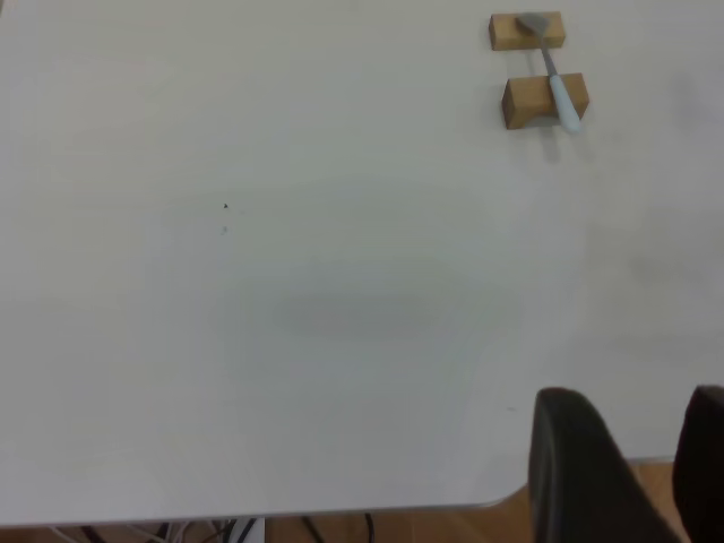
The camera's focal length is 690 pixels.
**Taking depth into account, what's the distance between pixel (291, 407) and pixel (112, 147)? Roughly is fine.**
They're about 0.27m apart.

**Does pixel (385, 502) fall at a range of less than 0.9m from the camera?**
Yes.

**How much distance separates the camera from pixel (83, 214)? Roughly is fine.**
0.54m or so.

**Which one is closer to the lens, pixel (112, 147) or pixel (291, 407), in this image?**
Pixel (291, 407), by the look of it.

